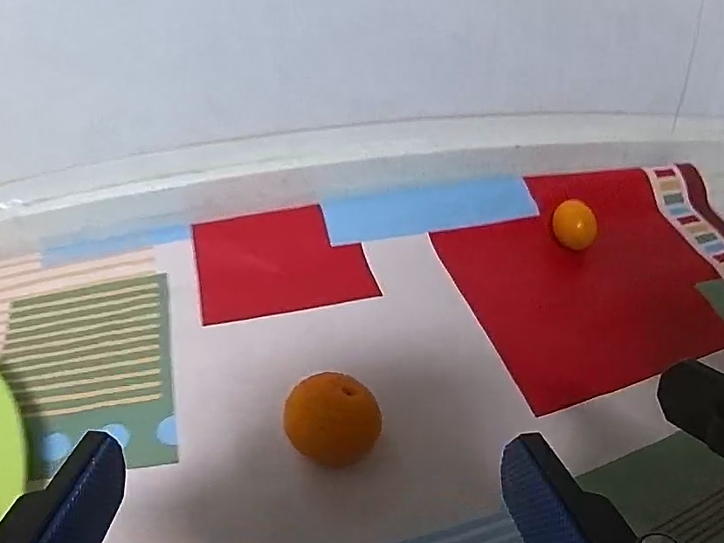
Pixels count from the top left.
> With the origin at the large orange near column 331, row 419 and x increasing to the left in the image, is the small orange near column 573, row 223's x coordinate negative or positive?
negative
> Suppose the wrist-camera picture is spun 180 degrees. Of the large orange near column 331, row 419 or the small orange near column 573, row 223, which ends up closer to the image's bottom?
the small orange
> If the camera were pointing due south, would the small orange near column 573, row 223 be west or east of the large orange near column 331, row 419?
west
